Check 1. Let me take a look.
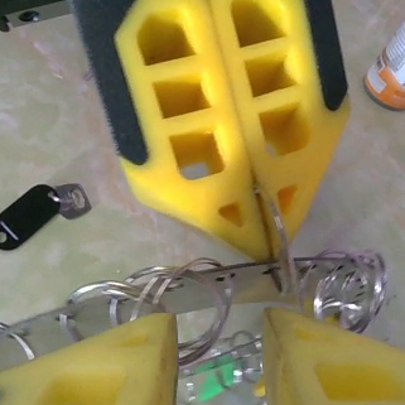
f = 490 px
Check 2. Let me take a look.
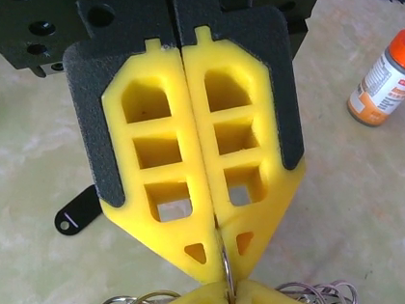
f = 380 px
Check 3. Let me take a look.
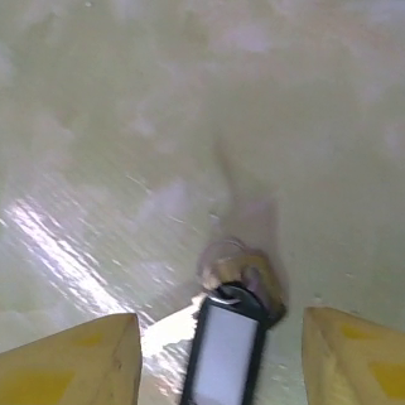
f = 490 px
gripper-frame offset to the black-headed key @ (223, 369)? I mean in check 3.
The TCP reaches the black-headed key @ (223, 369) after a tool-frame translation of 0.2 centimetres to the right, 4.8 centimetres down and 3.3 centimetres forward.

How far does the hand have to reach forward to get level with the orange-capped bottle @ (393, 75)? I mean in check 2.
Measured along the approach axis, the fingertips are short of the orange-capped bottle @ (393, 75) by 33.6 centimetres.

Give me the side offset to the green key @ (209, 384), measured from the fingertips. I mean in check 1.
Measured sideways from the fingers, the position of the green key @ (209, 384) is 0.3 centimetres to the left.

